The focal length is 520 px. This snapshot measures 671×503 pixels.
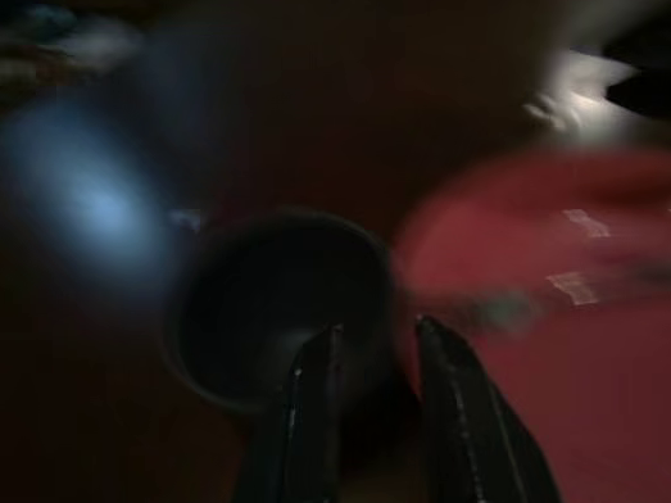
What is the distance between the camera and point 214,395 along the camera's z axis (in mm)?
192

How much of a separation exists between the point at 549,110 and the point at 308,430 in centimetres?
36.8

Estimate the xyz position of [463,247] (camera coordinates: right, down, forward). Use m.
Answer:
(0.070, -0.002, 0.286)

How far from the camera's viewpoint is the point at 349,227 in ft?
0.759

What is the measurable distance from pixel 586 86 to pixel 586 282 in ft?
0.653

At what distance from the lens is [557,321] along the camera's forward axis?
0.251m

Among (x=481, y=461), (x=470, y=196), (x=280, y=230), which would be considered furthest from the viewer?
(x=470, y=196)

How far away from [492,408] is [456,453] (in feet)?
0.034

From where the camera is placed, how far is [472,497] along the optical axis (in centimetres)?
6.5

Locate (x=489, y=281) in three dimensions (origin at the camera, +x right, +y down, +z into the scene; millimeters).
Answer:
(81, 16, 275)

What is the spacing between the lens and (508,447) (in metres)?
0.072

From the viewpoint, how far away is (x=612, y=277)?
26.4 centimetres

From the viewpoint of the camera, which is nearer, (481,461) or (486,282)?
(481,461)

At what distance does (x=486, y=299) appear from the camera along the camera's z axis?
267 mm

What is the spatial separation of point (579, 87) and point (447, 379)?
0.380 meters

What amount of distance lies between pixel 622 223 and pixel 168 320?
0.245 m

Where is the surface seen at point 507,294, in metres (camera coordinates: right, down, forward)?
(0.088, 0.022, 0.268)

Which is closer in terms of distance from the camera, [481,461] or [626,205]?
[481,461]

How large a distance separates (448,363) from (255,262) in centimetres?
17.7

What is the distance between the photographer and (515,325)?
253 millimetres

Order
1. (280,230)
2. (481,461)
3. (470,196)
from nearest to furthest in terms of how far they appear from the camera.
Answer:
(481,461) < (280,230) < (470,196)

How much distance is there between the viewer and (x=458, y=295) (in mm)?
267

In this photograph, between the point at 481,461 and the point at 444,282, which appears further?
the point at 444,282
